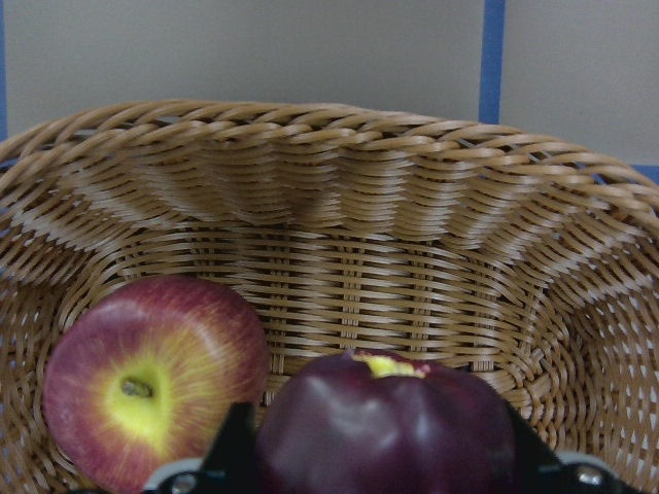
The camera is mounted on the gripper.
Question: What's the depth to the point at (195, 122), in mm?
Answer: roughly 165 mm

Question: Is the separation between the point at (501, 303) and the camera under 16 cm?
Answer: no

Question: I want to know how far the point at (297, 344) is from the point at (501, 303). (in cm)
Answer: roughly 10.0 cm

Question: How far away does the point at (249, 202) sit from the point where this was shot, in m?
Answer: roughly 0.207 m

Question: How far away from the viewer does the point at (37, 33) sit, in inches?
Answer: roughly 8.8 in

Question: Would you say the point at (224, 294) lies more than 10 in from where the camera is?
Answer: no

